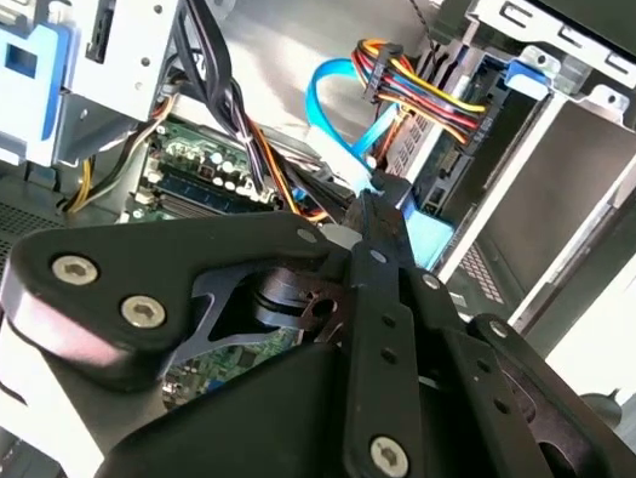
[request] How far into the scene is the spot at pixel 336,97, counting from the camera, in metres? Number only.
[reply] 0.354
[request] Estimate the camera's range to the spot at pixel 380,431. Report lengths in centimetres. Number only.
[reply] 6.6
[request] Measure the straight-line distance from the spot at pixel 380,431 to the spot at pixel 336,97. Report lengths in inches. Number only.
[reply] 12.4
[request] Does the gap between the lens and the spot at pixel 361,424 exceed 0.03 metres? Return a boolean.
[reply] true
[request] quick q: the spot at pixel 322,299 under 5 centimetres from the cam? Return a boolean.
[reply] false
